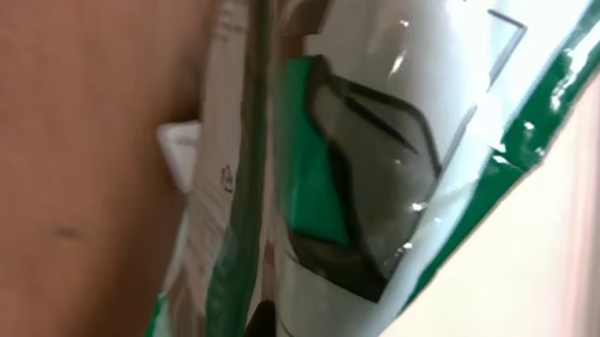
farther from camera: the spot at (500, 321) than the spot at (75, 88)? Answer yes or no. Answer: Yes.
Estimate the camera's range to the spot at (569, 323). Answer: 42.4 centimetres.
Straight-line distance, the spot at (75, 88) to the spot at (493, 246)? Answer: 41.8 centimetres.
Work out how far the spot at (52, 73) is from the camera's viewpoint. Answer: 37.2 centimetres.
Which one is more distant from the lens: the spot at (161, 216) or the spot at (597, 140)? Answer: The spot at (161, 216).
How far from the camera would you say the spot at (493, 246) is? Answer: 44.0 centimetres.
